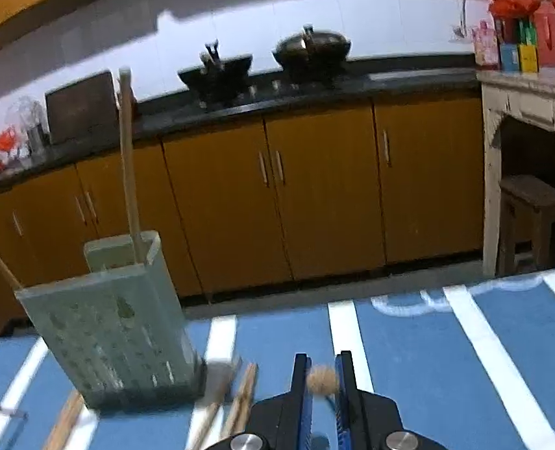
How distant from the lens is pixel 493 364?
305 millimetres

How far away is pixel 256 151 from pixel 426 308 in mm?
1100

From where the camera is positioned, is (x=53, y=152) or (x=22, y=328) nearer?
(x=53, y=152)

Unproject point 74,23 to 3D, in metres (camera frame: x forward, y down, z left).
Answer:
(1.747, -1.094, 1.107)

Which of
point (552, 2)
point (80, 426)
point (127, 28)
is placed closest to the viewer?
point (80, 426)

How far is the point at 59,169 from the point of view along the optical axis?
1.452m

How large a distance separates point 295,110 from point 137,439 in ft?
3.993

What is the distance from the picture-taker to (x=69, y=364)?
320 mm

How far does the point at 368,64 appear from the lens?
1.789m

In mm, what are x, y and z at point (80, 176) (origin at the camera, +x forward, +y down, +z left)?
(1459, -208, 788)

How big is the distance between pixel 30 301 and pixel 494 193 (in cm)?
145.7

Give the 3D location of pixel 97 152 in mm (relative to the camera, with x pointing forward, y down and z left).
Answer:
(1424, -291, 700)

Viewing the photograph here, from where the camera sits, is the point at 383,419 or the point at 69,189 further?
the point at 69,189

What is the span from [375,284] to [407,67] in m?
1.066

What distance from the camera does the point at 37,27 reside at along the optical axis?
171.1 centimetres

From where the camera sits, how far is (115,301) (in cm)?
29.0

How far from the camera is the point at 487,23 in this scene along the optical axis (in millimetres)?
1606

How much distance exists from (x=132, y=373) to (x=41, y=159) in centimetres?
160.0

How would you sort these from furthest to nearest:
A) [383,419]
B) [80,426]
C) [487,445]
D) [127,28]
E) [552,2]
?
[127,28] → [552,2] → [80,426] → [487,445] → [383,419]

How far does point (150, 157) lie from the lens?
1.431m

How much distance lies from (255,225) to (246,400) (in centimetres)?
121.5

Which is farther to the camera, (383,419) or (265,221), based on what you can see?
(265,221)

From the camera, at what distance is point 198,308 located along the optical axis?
167.8 cm
